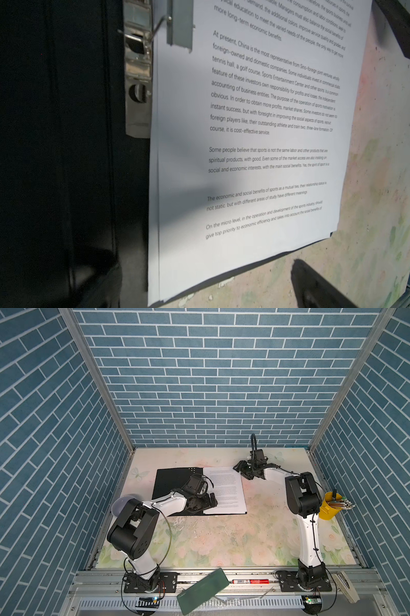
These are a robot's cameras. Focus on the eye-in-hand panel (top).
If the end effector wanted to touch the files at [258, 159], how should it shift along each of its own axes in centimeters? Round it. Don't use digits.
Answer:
right: four centimetres; up: three centimetres; forward: six centimetres
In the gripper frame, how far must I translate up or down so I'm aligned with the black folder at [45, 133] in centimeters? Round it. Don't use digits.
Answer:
up: seven centimetres
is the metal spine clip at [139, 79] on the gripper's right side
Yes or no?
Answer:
no
